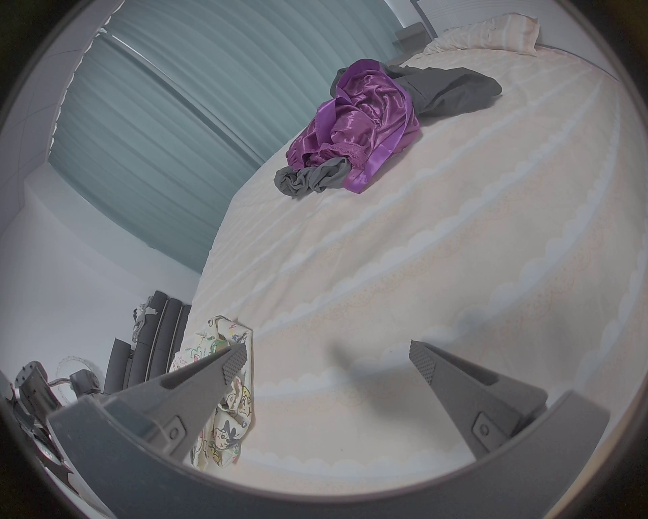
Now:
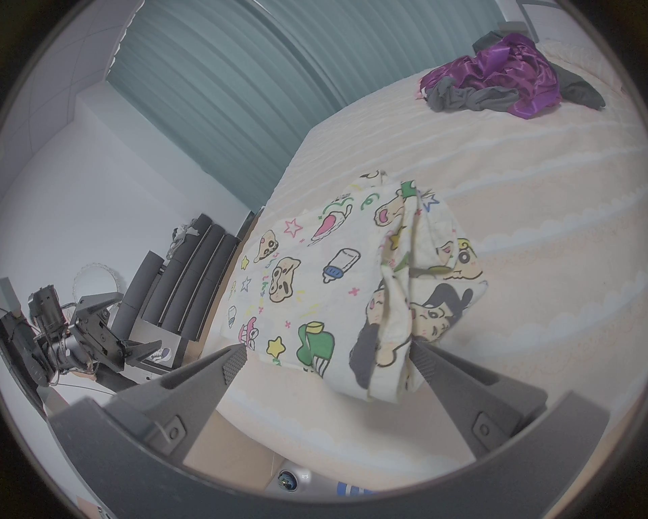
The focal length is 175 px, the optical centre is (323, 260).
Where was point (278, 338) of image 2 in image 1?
hidden
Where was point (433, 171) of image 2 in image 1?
[257, 302]
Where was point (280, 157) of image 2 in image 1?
[217, 222]
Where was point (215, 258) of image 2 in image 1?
[178, 332]
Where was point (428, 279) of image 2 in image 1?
[226, 414]
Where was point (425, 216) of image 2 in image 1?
hidden
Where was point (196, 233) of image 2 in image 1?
[155, 312]
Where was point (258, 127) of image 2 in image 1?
[190, 199]
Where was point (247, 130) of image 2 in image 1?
[181, 203]
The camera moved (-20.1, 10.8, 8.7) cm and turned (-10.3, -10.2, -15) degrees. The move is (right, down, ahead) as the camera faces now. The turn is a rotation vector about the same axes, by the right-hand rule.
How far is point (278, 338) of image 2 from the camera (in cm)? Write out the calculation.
In image 1: hidden, so can't triangulate
Estimated depth ~ 15.5 cm
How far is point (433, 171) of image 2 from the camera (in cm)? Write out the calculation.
In image 1: (257, 302)
Lens distortion: too large to triangulate
Estimated depth ~ 18.5 cm
